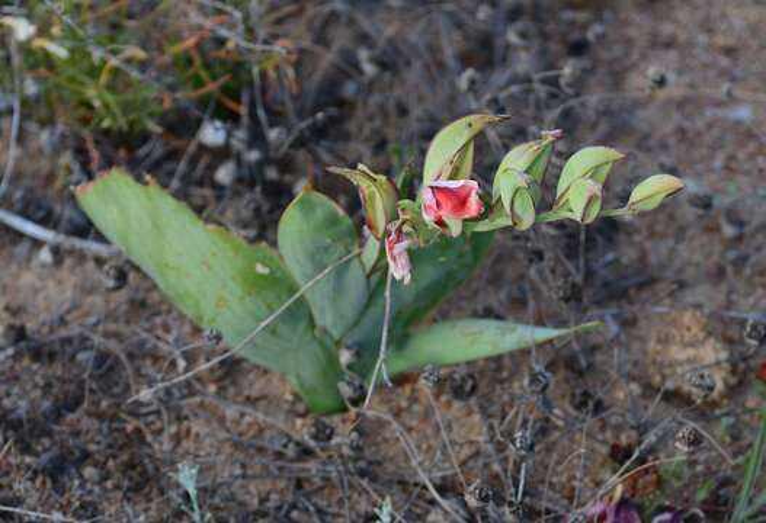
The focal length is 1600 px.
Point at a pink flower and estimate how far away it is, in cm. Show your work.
Location: (451, 201)
Edge pixels: (423, 207), (477, 196)
Span in pixels = sqrt((477 - 423)^2 + (207 - 196)^2) = 55 px
Physical span ≈ 1.8 cm
Depth = focal length * physical span / span in pixels = 1600 * 1.8 / 55 = 52.4 cm
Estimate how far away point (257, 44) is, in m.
0.73
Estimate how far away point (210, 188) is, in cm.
75.6
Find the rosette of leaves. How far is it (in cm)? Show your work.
Location: (298, 260)
Edge pixels: (80, 204), (590, 326)
Span in pixels = sqrt((590 - 80)^2 + (326 - 204)^2) = 524 px
Physical span ≈ 19.7 cm
Depth = focal length * physical span / span in pixels = 1600 * 19.7 / 524 = 60.2 cm
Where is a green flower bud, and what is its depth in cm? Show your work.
Location: (372, 196)
Edge pixels: (356, 166), (388, 223)
Span in pixels = sqrt((388 - 356)^2 + (223 - 166)^2) = 65 px
Physical span ≈ 2.2 cm
Depth = focal length * physical span / span in pixels = 1600 * 2.2 / 65 = 54.2 cm
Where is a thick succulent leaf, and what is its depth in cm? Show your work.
Location: (217, 281)
Edge pixels: (98, 179), (342, 403)
Span in pixels = sqrt((342 - 98)^2 + (403 - 179)^2) = 331 px
Physical span ≈ 12.5 cm
Depth = focal length * physical span / span in pixels = 1600 * 12.5 / 331 = 60.4 cm
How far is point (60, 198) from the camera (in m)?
0.75
